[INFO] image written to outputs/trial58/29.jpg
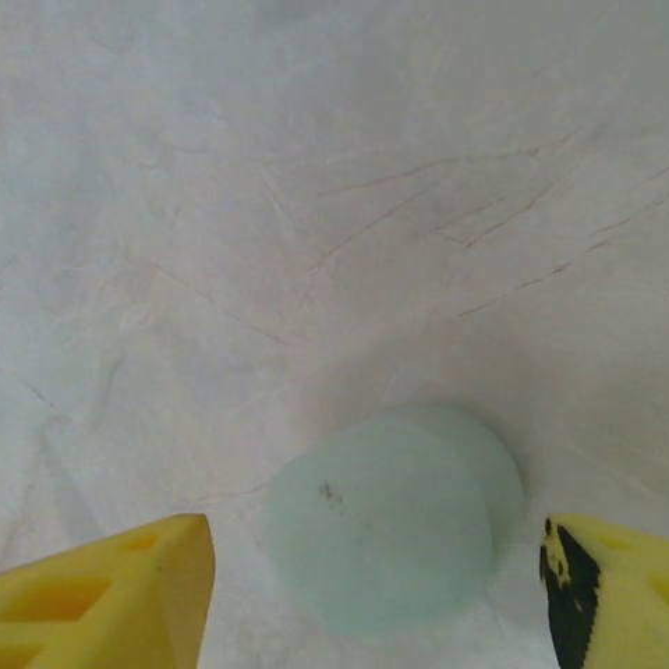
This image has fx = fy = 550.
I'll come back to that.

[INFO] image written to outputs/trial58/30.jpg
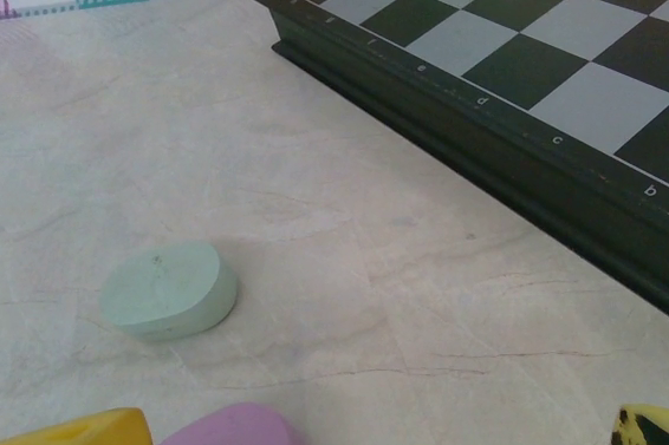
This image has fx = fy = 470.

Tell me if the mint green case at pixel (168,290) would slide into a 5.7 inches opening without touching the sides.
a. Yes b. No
a
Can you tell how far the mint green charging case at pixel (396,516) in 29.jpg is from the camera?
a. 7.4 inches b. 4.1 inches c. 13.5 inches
b
